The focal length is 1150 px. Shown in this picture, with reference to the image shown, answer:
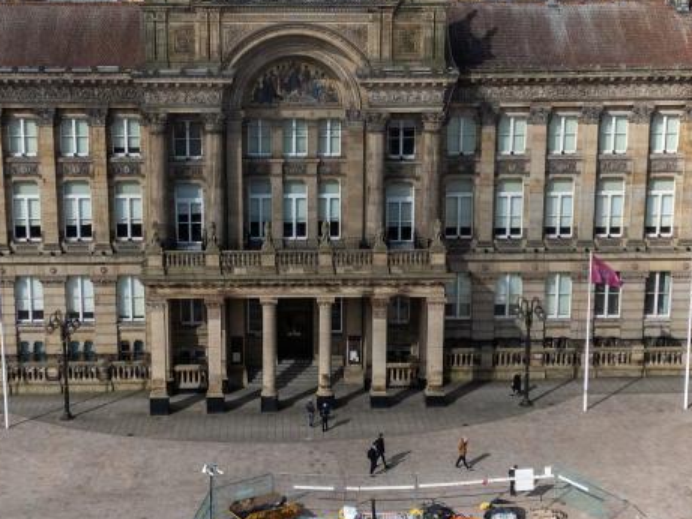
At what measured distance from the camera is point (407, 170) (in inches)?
2266

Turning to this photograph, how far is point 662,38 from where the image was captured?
197ft

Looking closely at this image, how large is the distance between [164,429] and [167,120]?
14.8m

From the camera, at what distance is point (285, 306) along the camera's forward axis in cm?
6141

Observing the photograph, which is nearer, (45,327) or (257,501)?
(257,501)

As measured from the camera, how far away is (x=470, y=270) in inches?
2351

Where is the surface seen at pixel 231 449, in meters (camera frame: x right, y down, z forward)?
(-5.06, 8.39, 51.36)

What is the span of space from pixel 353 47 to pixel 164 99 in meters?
9.37

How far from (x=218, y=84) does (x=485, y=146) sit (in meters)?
13.9

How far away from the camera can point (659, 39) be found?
60.0 metres

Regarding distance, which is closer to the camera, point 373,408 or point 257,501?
point 257,501

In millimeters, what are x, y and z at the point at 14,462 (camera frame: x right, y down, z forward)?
(-14149, 8647, 49329)

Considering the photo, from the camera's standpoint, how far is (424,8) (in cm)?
5451

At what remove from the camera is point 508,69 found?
57628mm

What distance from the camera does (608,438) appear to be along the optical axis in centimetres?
5198

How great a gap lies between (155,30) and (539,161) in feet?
66.6

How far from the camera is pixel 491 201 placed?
59.2 m

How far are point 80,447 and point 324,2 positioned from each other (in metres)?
23.3

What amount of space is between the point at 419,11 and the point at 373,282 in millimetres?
13118

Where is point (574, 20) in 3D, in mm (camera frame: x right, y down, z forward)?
(12023, -12648, 60679)

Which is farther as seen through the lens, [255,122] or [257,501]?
[255,122]
